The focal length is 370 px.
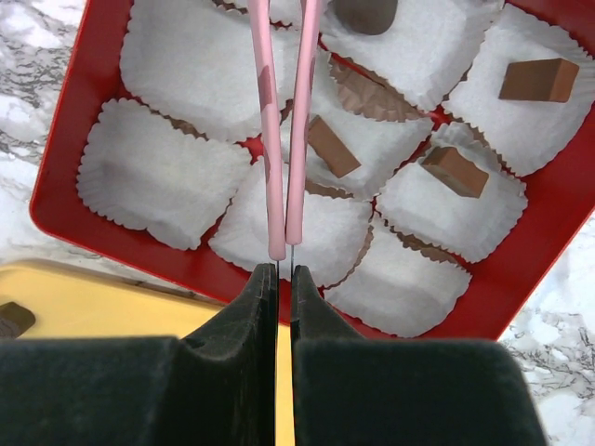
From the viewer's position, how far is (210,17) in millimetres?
190

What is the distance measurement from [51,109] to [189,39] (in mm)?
90

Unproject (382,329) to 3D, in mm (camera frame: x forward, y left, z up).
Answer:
(245, -55, -70)

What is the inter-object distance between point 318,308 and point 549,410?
1.093ft

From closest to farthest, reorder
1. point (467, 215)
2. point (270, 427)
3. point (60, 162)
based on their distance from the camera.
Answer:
point (270, 427)
point (60, 162)
point (467, 215)

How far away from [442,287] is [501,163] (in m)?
0.090

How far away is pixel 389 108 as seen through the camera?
0.670 feet

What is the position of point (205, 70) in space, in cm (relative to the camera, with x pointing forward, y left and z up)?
(20.1, 5.2, 8.6)

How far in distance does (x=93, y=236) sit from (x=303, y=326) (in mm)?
142

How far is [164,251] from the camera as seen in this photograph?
20.2 cm

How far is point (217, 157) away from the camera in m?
0.217

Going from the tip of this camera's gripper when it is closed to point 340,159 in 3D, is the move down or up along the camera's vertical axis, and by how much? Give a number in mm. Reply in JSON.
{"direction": "up", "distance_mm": 57}

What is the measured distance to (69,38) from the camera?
0.639ft

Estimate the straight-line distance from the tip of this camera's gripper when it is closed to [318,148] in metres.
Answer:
0.084

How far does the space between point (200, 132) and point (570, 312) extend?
30.1 cm

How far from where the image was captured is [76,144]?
18.0 centimetres

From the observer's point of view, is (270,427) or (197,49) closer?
(270,427)

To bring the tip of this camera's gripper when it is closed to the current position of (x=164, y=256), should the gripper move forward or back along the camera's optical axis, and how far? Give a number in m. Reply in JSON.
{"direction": "forward", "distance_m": 0.047}

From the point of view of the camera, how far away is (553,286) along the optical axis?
0.271 meters

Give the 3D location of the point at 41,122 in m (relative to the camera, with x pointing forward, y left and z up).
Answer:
(0.207, 0.149, 0.060)

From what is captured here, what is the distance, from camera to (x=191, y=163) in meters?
0.217

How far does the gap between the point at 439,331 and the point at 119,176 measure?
231 millimetres

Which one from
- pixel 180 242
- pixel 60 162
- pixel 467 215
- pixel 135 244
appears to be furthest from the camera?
pixel 467 215

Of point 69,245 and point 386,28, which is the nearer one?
point 386,28

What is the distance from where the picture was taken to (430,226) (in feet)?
0.795

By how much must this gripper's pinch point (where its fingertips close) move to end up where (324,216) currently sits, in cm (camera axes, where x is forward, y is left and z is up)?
(8.4, -2.1, 2.6)

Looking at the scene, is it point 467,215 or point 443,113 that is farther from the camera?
point 467,215
